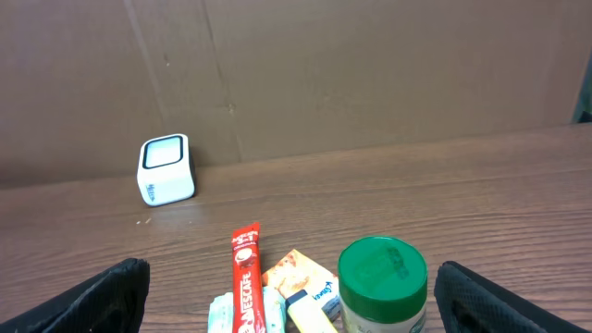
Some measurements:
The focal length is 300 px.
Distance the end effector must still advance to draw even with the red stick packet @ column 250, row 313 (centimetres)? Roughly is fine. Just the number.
11
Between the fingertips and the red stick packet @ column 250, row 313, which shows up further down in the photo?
The red stick packet @ column 250, row 313.
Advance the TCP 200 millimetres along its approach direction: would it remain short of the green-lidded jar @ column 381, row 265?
No.
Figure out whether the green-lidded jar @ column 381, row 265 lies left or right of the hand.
right
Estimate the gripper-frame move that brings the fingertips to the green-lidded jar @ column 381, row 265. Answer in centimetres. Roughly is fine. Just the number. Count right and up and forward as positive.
[6, -9, 10]
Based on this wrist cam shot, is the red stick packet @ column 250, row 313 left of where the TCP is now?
Yes.
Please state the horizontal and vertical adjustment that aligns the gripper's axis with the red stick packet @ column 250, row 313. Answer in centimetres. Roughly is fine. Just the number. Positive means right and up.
[-4, -15]
